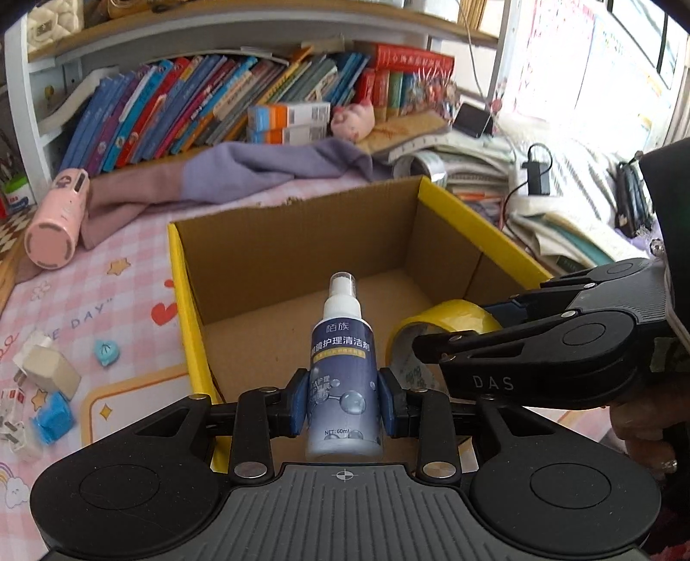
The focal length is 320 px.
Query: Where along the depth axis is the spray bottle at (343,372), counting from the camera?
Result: approximately 0.132 metres
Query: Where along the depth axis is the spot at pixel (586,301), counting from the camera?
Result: approximately 0.118 metres
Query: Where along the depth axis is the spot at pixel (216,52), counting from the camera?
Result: approximately 0.414 metres
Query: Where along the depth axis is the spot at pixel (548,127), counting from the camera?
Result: approximately 1.029 metres
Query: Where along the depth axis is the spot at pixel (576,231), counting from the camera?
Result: approximately 0.389 metres
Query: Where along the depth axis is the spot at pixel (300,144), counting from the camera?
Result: approximately 0.556 metres
